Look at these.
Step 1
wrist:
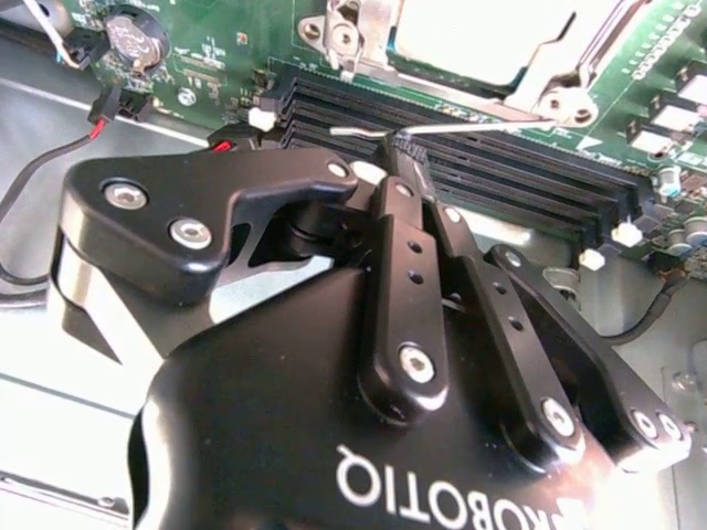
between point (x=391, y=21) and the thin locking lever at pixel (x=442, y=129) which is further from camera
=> The thin locking lever at pixel (x=442, y=129)
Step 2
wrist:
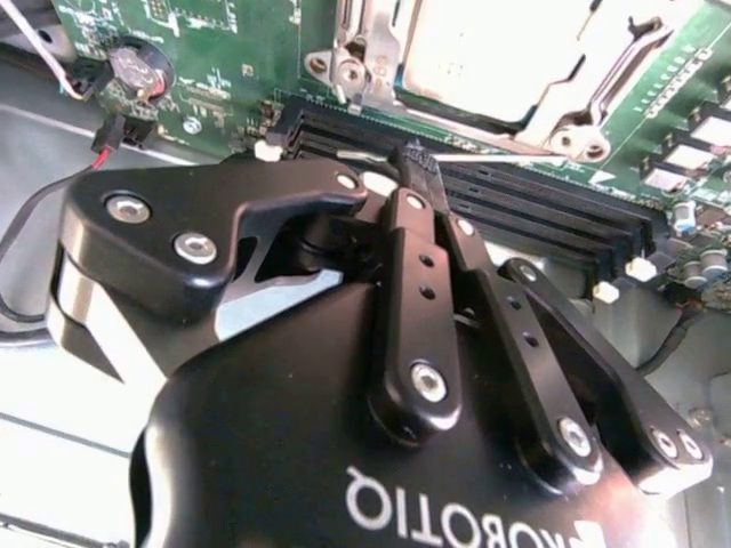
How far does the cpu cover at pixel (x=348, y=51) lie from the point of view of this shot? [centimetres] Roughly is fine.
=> Roughly 13 cm
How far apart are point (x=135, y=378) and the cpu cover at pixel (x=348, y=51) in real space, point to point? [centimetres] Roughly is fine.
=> Roughly 10 cm
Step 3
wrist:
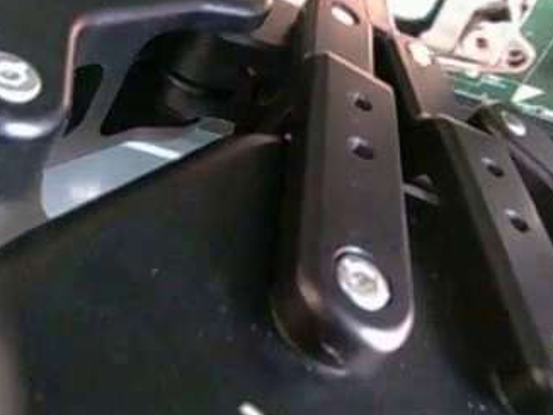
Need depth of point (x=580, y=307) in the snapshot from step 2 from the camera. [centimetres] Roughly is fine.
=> Roughly 19 cm
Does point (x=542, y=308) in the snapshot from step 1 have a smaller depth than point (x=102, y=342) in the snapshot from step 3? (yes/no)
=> No
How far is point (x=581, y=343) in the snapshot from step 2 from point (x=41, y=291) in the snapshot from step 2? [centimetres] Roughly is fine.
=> Roughly 18 cm
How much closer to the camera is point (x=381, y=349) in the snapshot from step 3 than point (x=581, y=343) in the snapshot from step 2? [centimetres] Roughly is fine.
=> 4 cm
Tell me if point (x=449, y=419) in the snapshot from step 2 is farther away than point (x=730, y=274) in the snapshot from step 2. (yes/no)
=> No
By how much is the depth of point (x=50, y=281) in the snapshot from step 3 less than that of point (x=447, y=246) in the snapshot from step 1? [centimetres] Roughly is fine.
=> 5 cm
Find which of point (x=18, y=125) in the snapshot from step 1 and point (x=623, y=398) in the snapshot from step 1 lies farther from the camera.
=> Point (x=18, y=125) in the snapshot from step 1
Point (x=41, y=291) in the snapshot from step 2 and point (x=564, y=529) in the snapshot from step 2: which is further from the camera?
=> Point (x=41, y=291) in the snapshot from step 2
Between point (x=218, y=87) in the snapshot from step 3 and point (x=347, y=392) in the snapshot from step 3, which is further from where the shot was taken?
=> Point (x=218, y=87) in the snapshot from step 3
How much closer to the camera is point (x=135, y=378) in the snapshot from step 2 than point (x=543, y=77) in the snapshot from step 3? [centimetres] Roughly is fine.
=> 10 cm
